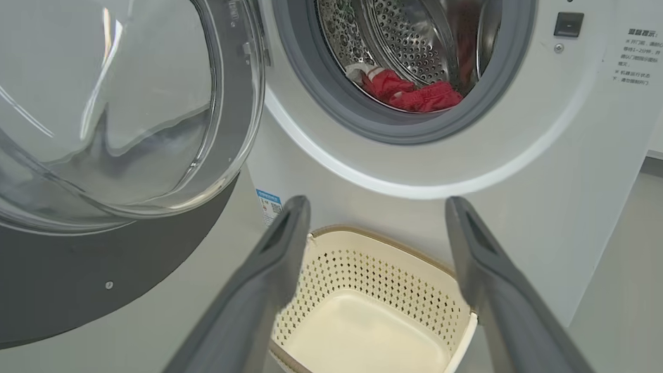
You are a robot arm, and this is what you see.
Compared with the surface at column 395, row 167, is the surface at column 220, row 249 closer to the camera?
No
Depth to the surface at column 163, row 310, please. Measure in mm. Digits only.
635
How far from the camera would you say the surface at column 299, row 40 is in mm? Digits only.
462
